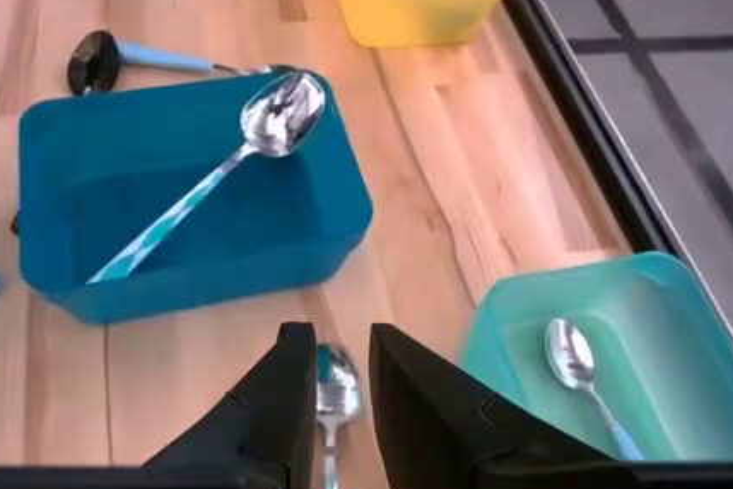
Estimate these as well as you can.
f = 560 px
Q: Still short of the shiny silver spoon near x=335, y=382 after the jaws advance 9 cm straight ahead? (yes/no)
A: Yes.
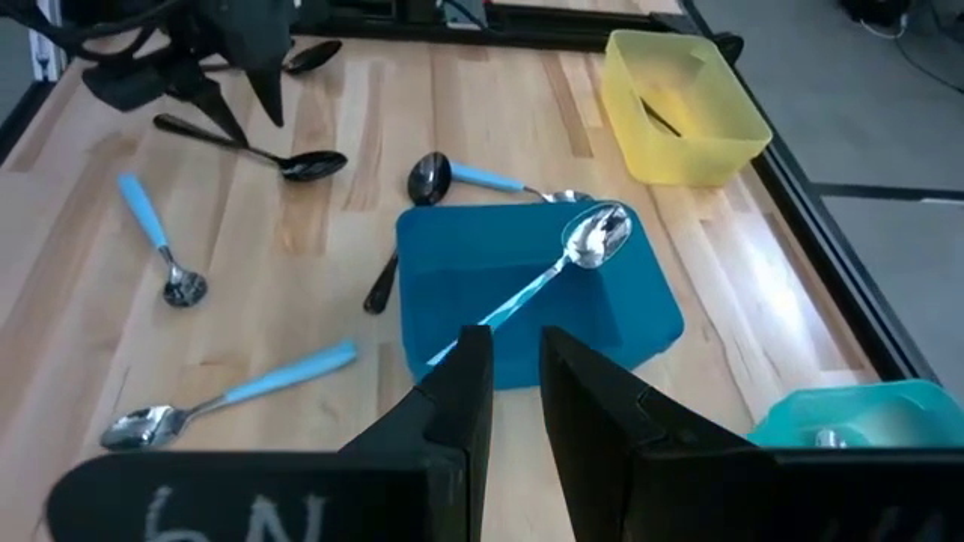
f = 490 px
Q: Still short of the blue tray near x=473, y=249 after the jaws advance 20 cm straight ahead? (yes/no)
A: Yes.
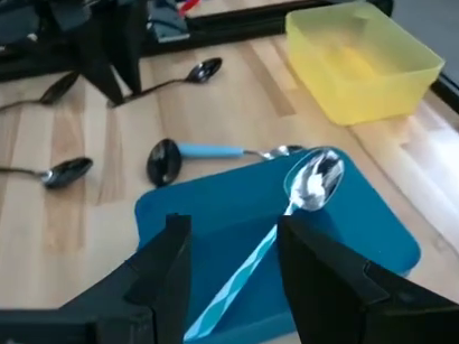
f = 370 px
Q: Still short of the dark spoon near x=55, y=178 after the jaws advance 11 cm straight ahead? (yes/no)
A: Yes.
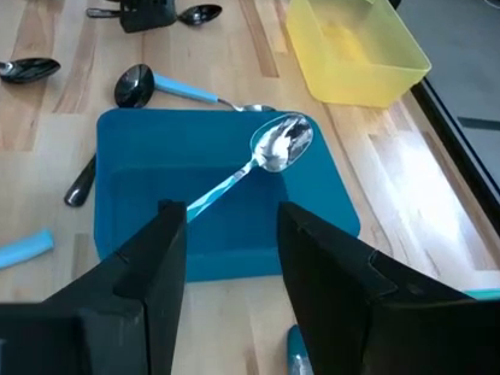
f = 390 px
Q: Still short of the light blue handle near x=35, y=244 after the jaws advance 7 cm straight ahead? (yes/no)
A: Yes.
